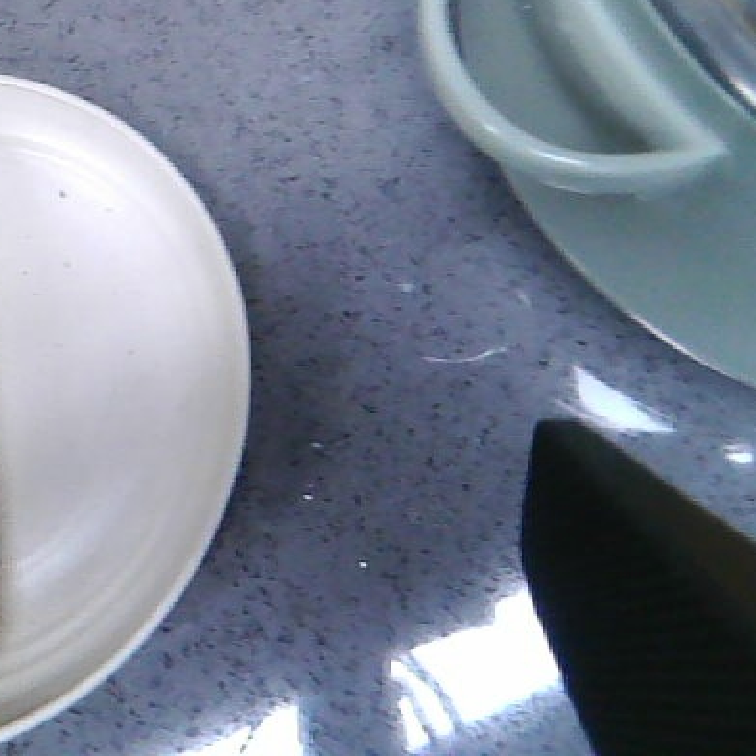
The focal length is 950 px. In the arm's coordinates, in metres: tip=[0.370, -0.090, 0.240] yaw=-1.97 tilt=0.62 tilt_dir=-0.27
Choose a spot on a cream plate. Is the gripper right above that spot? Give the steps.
Cream plate: pixel (100, 334)
Going straight down, the gripper lands at: (295, 489)
Gap right in the image ≈ -0.061 m
Gap up in the image ≈ 0.048 m
Image right, in the arm's axes = (cos(yaw), sin(yaw)) = (cos(-1.97), sin(-1.97)) = (-0.389, -0.921)
Image up, in the arm's axes = (-sin(yaw), cos(yaw)) = (0.921, -0.389)
Move = gap right × image right + gap up × image up = -0.061 × (-0.389, -0.921) + 0.048 × (0.921, -0.389) = (0.068, 0.038) m
Target = tip + move = (0.370, -0.090) + (0.068, 0.038) = (0.438, -0.052) m
Distance to move = √(0.068² + 0.038²) = 0.078 m
Lined up (within 0.02 m)? 0.078 ≥ 0.02, so no
